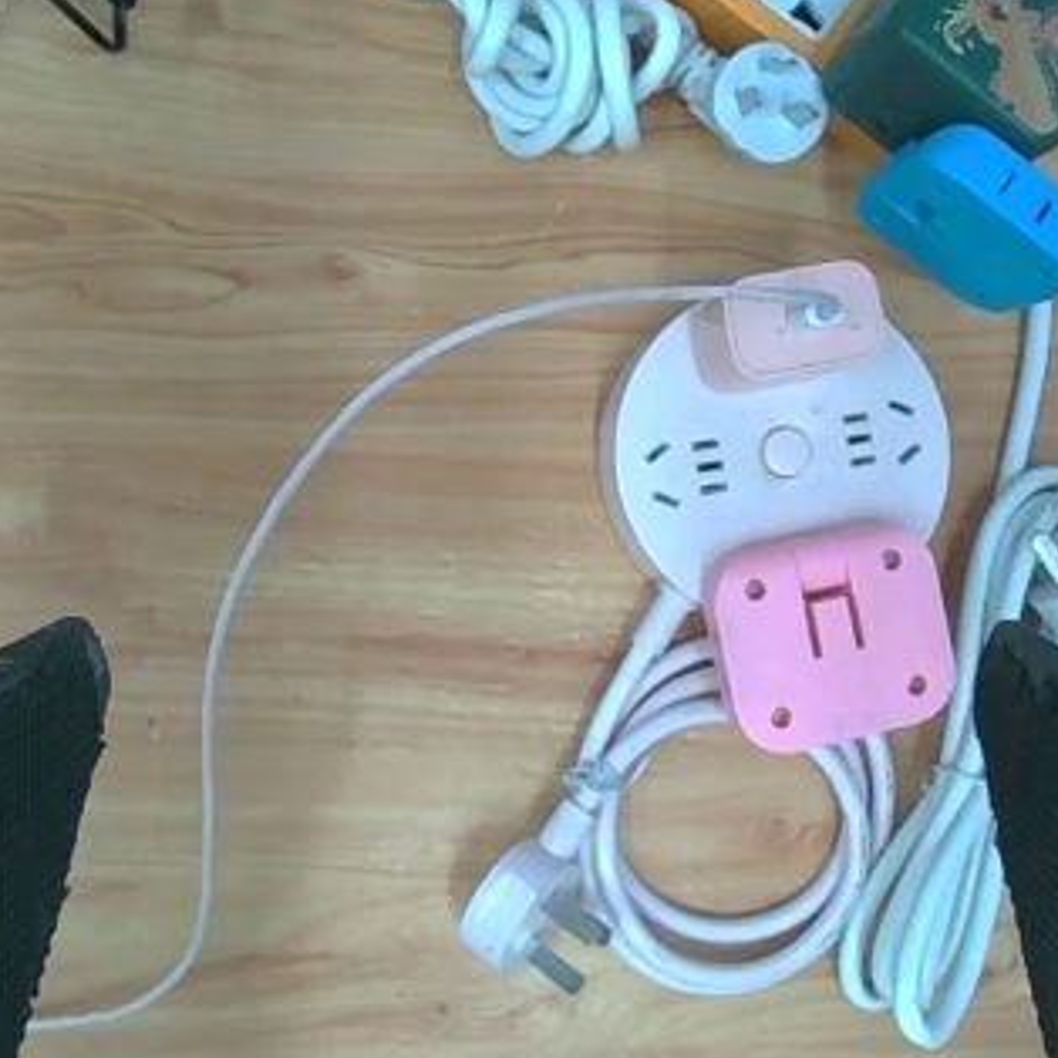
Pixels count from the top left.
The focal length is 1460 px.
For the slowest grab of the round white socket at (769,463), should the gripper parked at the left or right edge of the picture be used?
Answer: Left.
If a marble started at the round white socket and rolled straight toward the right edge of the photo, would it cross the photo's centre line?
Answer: No.
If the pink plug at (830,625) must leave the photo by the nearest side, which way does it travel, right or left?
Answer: Right.
